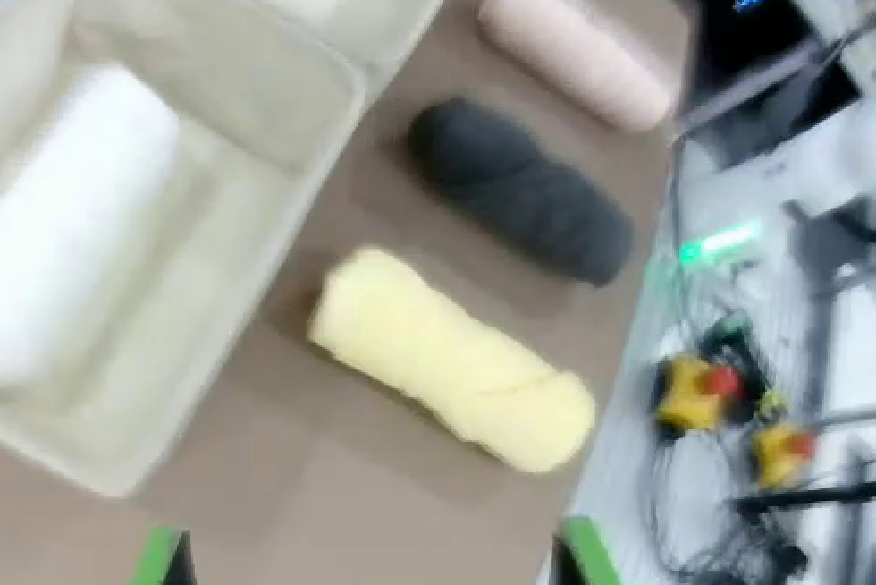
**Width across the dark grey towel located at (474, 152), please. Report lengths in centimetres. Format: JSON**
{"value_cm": 7.5}

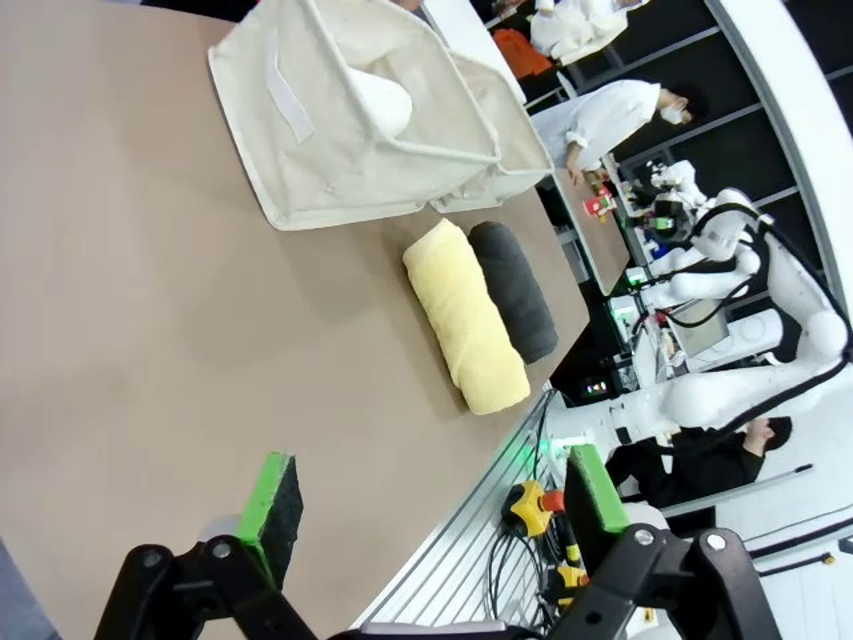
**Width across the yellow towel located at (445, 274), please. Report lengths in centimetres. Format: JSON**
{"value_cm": 7.4}

